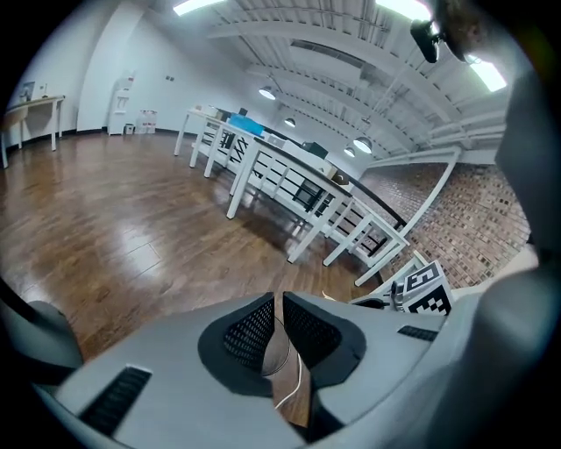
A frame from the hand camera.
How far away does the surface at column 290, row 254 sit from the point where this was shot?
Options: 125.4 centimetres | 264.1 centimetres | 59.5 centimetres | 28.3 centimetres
125.4 centimetres
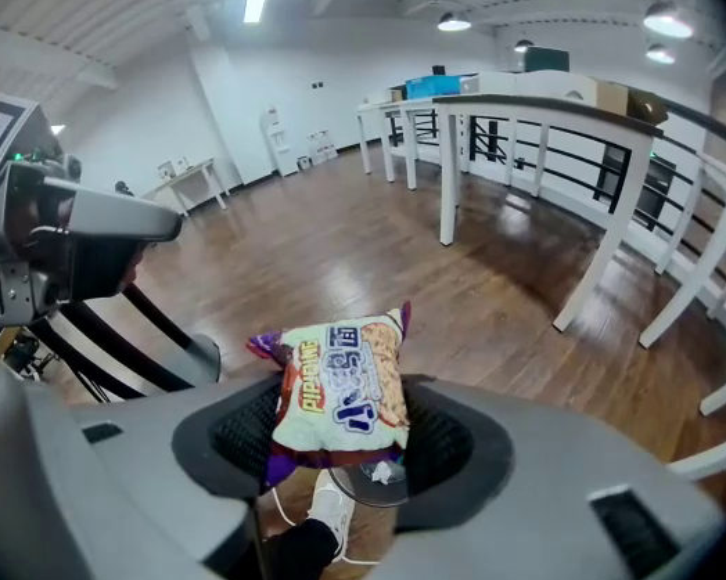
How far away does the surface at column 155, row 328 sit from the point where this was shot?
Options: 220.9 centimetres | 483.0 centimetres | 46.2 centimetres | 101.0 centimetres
101.0 centimetres
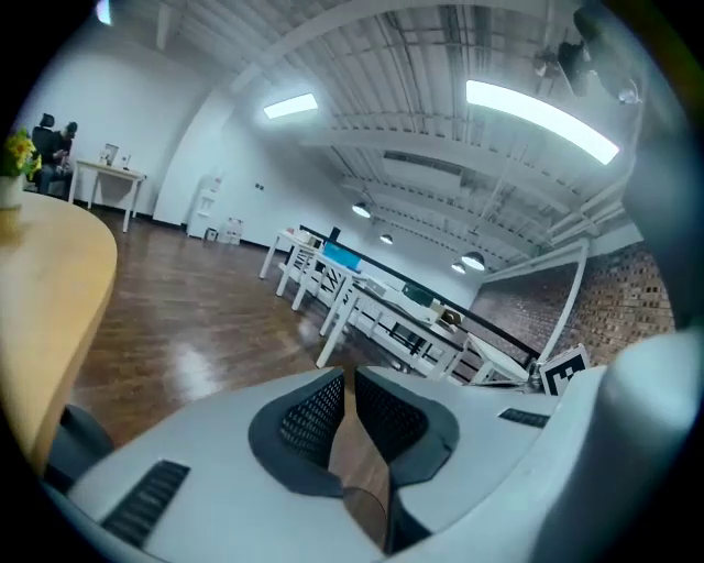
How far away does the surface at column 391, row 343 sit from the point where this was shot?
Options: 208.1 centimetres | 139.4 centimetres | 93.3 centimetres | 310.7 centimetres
208.1 centimetres
